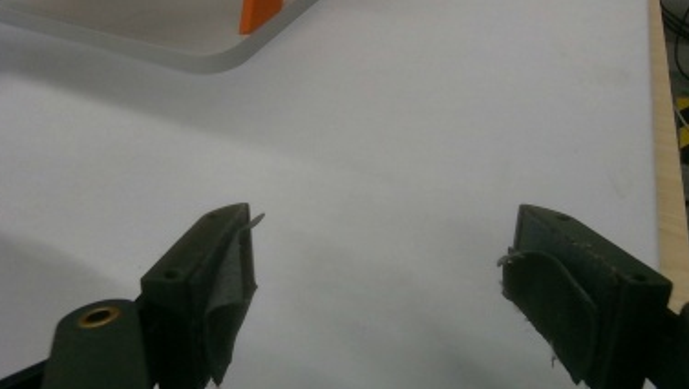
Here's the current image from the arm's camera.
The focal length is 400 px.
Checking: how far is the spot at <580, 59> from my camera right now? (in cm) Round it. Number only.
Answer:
23
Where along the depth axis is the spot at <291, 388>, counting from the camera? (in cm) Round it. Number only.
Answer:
12
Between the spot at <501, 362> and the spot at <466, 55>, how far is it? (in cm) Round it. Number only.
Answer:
18
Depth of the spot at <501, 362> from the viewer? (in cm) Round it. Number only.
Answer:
12
